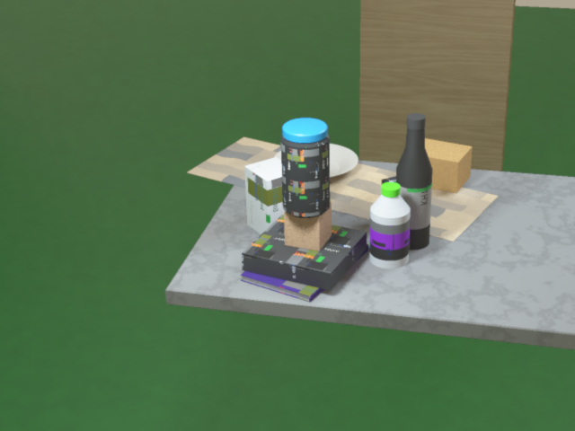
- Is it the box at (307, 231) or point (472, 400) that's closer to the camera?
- the box at (307, 231)
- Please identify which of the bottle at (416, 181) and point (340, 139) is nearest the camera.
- the bottle at (416, 181)
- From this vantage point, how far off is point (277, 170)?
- approximately 6.0 feet
